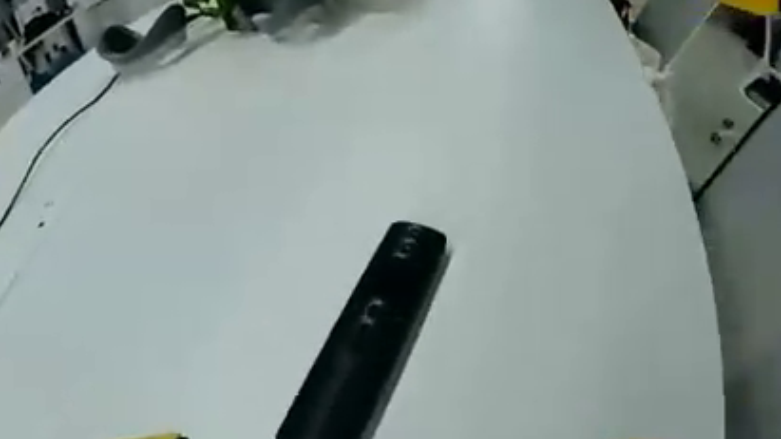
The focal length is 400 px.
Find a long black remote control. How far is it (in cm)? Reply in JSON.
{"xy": [333, 411], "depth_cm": 18.5}
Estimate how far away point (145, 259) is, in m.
0.266
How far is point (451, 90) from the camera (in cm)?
38.7
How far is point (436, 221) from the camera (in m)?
0.282
